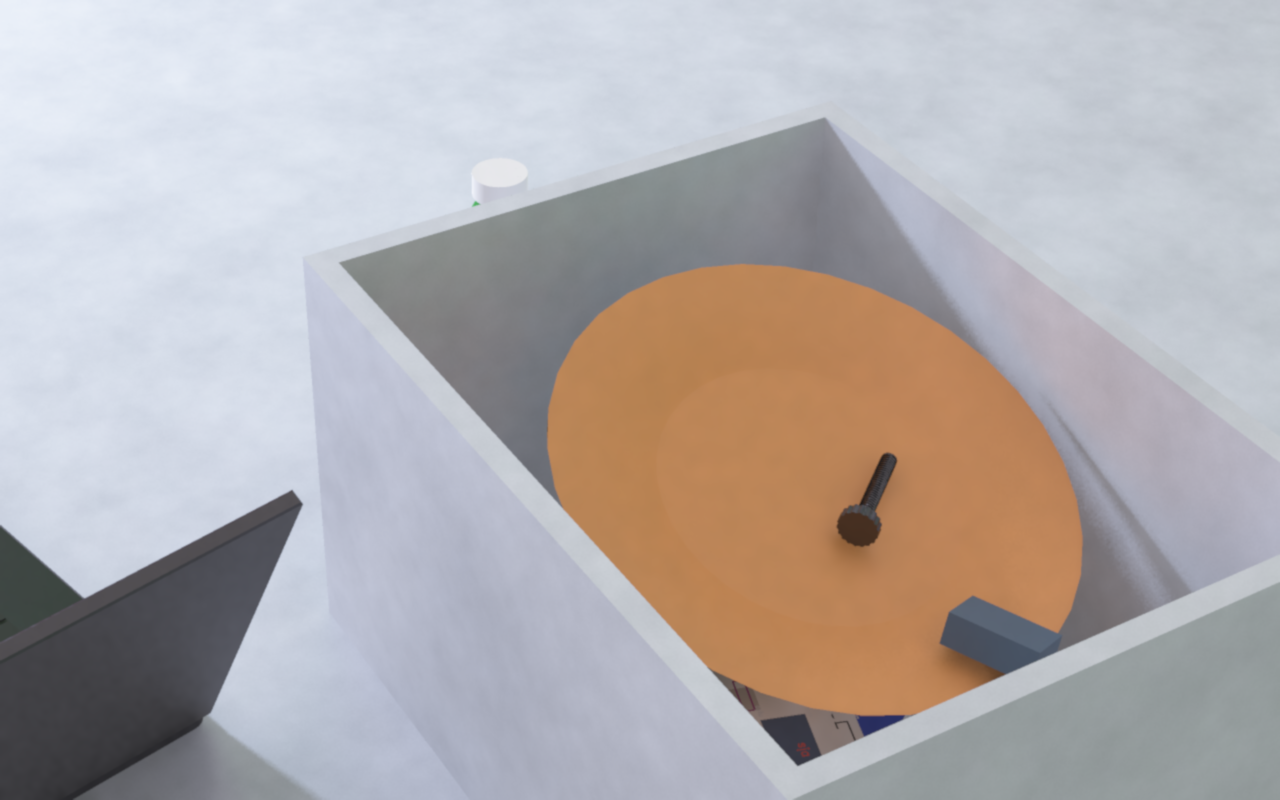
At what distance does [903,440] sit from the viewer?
1099mm

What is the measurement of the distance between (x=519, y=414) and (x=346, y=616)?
136 millimetres

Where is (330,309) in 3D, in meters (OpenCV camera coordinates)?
(-0.142, -0.042, 1.090)

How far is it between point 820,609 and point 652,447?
105 mm

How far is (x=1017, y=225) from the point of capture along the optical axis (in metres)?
1.55

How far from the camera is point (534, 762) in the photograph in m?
1.04

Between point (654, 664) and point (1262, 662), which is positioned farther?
point (1262, 662)

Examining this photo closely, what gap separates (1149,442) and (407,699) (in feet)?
1.24

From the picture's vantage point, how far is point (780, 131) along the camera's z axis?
1205 millimetres

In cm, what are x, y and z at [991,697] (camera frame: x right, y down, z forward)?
(13.0, 11.0, 87.4)

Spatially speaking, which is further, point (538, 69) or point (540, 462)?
point (538, 69)

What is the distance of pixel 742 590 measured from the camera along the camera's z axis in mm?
1018

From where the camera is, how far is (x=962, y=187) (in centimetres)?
158.7

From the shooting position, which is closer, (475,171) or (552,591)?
(552,591)

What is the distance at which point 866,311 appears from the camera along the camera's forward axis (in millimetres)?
1131

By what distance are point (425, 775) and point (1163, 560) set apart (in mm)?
363

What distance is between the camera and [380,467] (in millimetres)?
1096
